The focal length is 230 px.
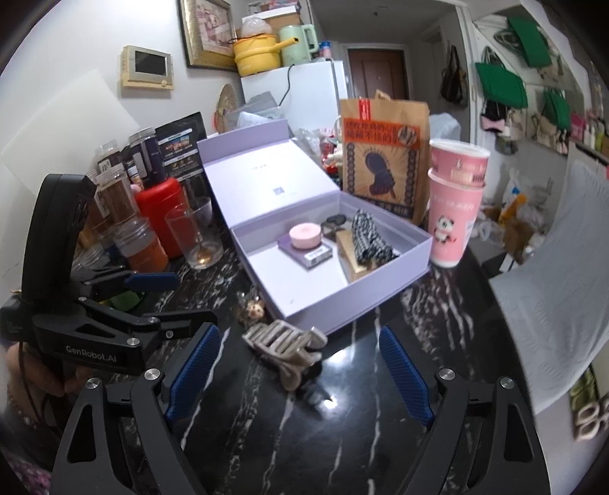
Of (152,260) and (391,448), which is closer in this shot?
(391,448)

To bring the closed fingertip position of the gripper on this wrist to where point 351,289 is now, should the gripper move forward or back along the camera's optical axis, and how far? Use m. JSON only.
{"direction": "forward", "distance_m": 0.107}

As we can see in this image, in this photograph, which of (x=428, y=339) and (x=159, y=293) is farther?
(x=159, y=293)

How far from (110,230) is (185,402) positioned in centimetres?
42.3

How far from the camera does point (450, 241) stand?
276mm

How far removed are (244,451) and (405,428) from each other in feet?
0.48

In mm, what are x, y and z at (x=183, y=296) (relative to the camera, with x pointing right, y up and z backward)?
(-188, -59, -343)

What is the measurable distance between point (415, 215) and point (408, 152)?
0.11 meters

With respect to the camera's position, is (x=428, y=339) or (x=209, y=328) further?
(x=428, y=339)

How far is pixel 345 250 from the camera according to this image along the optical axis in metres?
0.31

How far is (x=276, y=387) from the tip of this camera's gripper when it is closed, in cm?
12.5

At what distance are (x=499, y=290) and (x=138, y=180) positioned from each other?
33.63 inches

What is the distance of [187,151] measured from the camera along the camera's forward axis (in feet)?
1.46

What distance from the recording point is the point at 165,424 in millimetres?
49

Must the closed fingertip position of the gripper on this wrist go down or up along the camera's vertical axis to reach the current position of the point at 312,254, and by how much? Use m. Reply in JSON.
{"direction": "up", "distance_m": 0.044}

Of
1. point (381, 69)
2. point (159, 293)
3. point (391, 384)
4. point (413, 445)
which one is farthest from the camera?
point (381, 69)

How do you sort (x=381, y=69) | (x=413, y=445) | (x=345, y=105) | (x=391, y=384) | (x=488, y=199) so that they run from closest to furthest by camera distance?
(x=413, y=445) → (x=391, y=384) → (x=345, y=105) → (x=488, y=199) → (x=381, y=69)

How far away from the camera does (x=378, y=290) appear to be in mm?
264

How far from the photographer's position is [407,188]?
0.35m

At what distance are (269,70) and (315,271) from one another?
1.07 metres

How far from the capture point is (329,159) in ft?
1.95

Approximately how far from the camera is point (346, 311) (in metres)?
0.25

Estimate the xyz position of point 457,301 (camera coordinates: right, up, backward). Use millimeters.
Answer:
(207, -54, -254)

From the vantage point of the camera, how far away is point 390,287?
27.4cm

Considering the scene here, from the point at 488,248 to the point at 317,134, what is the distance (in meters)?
1.46

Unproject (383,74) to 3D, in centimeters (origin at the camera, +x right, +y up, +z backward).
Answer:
(132.3, 291.5, -266.1)

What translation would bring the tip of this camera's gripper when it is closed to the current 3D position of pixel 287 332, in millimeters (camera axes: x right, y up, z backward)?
(-12, -27, -71)
